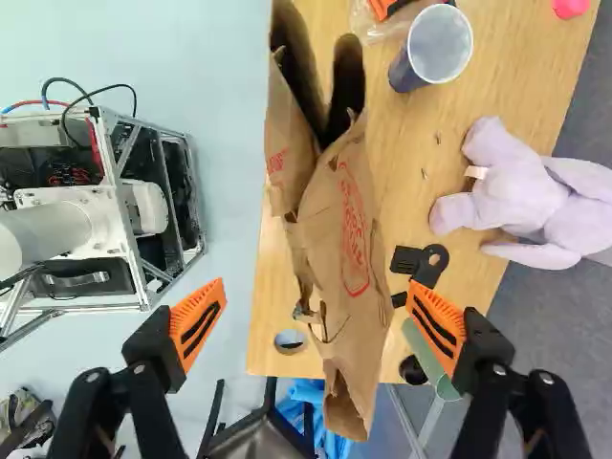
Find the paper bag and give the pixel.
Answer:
(348,240)

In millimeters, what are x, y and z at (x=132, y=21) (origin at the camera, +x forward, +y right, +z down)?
(833, -688, -822)

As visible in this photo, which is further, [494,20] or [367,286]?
[494,20]

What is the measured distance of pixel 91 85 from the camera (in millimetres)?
887

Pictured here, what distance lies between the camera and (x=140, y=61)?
2.892ft

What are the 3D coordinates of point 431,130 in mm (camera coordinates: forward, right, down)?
(445, 230, -210)

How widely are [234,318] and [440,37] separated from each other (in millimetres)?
1416

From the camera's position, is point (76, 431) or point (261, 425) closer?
point (76, 431)

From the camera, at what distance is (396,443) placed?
959mm

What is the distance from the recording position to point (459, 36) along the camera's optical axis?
32.0cm

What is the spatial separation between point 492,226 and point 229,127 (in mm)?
1024

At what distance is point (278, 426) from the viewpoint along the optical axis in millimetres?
1057

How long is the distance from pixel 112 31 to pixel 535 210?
4.712 feet

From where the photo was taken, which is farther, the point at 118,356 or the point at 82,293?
the point at 118,356

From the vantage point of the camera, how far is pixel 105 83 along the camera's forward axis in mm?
892

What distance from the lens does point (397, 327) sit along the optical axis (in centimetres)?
58.2

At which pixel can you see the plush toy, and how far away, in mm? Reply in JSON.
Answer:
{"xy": [521, 197], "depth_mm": 372}

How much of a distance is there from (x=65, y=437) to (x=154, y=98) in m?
1.213

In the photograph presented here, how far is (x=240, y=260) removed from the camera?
3.991 feet
